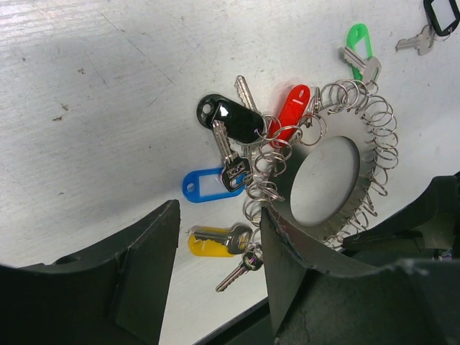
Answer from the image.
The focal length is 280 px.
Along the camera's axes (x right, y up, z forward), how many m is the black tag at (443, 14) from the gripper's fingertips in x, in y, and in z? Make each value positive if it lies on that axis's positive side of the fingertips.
0.192, 0.158, 0.095
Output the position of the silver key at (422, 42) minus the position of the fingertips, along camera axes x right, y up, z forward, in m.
0.180, 0.137, 0.103
